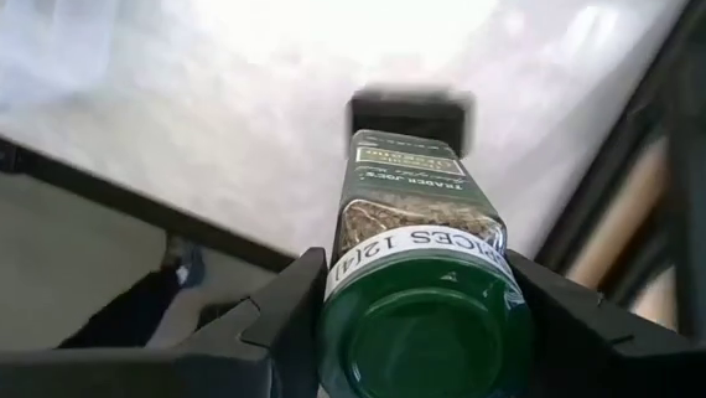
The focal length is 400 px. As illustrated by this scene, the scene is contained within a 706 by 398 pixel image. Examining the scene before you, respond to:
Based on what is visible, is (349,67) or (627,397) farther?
(349,67)

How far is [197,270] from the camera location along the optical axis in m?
0.314

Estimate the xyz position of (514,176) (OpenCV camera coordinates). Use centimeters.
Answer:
(11.2, -1.5, 27.1)

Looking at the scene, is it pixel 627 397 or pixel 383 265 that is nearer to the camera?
pixel 627 397

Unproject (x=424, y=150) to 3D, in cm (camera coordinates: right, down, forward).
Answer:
(2.6, -1.7, 14.3)

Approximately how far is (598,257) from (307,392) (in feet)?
0.870

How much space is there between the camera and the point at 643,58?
240mm

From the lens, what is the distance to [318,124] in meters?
0.275

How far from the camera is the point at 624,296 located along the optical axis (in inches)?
10.59

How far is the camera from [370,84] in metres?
0.264

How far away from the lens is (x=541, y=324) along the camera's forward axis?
0.077 metres

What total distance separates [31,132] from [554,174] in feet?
1.216

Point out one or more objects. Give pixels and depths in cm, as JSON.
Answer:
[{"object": "lid", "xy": [425, 344], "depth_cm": 7.7}, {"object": "round green-lidded jar", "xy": [415, 220], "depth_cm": 9.1}]

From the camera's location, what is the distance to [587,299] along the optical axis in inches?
2.86

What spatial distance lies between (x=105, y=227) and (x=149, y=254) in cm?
3.7

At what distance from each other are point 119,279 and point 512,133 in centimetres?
31.3

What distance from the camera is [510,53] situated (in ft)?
0.815

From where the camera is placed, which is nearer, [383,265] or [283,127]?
[383,265]
